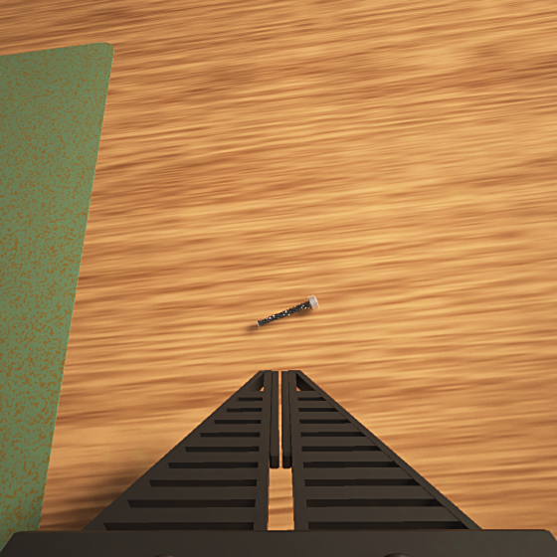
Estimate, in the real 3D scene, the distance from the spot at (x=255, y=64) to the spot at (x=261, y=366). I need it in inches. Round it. Around 9 inches
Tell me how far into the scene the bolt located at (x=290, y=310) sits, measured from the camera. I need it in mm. Around 144 millimetres
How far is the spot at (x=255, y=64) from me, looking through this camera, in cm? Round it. Around 21 centimetres
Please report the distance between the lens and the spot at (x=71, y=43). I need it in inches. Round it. Around 9 inches
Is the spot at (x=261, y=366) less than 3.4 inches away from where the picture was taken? No
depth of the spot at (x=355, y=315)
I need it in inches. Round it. Around 6 inches
